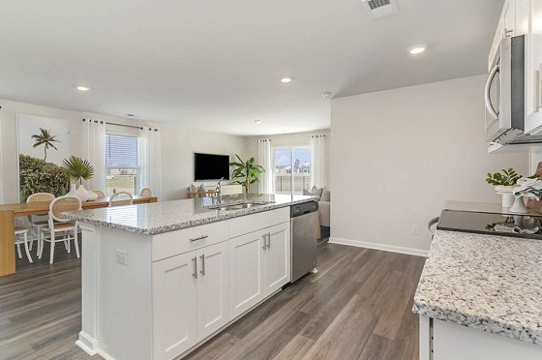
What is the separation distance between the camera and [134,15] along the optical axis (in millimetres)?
2082

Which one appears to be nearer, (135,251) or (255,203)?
(135,251)

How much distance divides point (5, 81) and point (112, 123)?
2.30 metres

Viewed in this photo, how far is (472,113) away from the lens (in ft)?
11.7

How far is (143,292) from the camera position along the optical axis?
155cm

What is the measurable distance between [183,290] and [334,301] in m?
1.48

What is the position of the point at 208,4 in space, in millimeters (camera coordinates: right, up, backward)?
(-453, 1267, -1980)

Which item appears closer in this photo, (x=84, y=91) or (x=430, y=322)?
(x=430, y=322)

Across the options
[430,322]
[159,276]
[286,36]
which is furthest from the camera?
[286,36]

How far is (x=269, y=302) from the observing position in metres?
2.54

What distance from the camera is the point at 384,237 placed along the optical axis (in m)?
4.15

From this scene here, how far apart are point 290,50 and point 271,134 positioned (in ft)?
19.1

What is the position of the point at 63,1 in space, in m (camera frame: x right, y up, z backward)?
(-1.46, 1.25, -1.89)

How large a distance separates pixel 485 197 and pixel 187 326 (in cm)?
372

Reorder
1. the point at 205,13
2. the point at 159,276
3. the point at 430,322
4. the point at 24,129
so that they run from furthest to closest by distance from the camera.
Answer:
the point at 24,129
the point at 205,13
the point at 159,276
the point at 430,322

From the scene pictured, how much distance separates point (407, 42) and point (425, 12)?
0.49 metres

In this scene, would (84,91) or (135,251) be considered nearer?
(135,251)

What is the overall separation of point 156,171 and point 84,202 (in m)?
2.53

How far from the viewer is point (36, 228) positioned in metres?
4.35

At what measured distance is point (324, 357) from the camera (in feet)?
5.93

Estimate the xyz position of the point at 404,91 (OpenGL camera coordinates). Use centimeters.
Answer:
(187, 125, -397)

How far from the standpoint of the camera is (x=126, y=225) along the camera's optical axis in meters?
1.57

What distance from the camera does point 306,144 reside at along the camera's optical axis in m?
8.35
